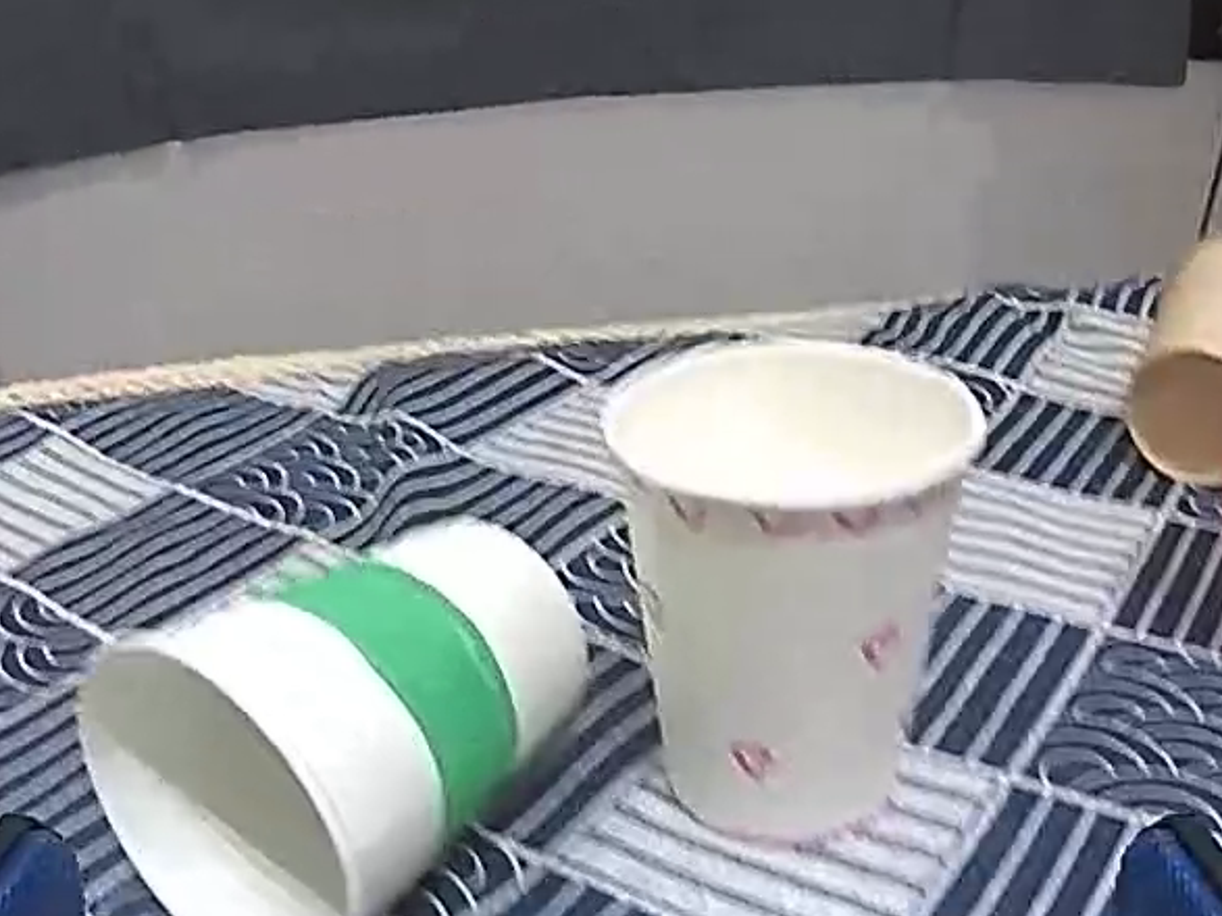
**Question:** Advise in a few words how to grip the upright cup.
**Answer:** Gently, without crushing its sides.

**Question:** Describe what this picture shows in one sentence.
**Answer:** A white paper cup with small pink-red marks stands beside a white cup with a green band lying on its side, on a blue and white patterned cloth, with a tan rounded object partly visible at the right edge.

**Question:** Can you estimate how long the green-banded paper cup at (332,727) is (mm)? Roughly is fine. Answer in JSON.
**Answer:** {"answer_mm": 107}

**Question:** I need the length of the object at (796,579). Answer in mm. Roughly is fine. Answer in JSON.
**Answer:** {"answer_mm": 106}

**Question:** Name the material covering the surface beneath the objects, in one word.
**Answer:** Fabric

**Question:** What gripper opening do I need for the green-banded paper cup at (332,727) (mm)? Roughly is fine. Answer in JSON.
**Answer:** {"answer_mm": 63}

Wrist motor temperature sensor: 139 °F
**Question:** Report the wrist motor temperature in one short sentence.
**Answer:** The wrist motor temperature is 139 °F.

